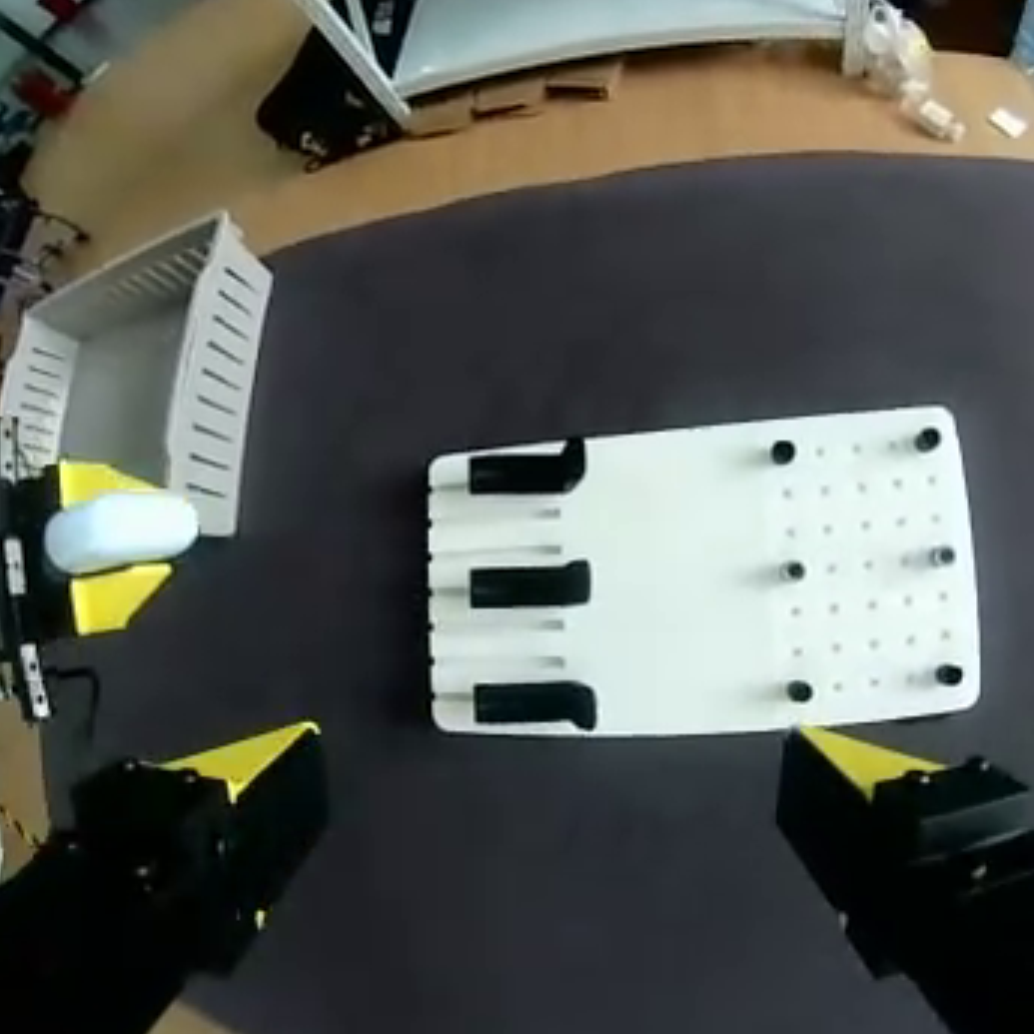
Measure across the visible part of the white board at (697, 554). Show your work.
Physical size ~ 15.7 cm
Edge pixels: (686, 431), (713, 733)
Apparent size = sqrt((713 - 686)**2 + (733 - 431)**2) = 303 px
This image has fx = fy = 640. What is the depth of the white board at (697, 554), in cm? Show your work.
Depth = focal length * physical size / apparent size = 640 * 15.7 / 303 = 33.2 cm
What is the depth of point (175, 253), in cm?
40.1
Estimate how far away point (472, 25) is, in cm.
121.9
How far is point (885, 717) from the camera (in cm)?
28.0
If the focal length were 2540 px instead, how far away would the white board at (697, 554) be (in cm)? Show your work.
Depth = focal length * physical size / apparent size = 2540 * 15.7 / 303 = 131.6 cm
